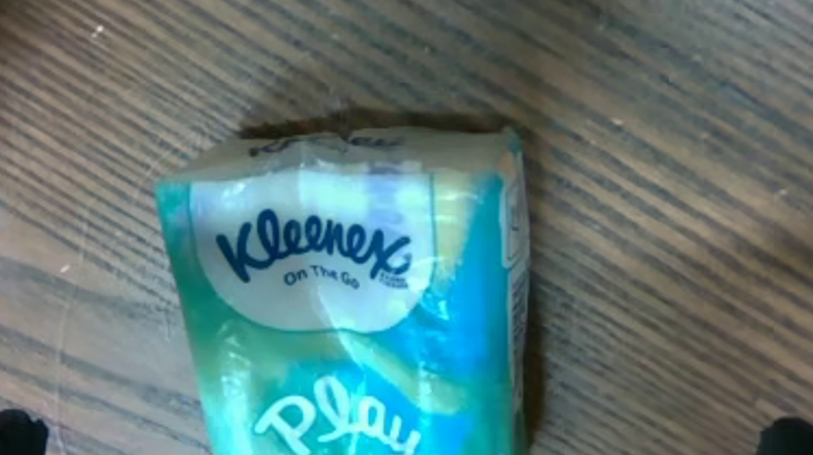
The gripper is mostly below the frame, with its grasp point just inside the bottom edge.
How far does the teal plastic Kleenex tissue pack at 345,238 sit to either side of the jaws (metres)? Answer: Left 0.010 m
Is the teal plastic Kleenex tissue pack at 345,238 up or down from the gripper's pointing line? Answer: Up
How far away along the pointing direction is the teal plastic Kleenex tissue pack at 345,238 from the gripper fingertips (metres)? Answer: 0.015 m
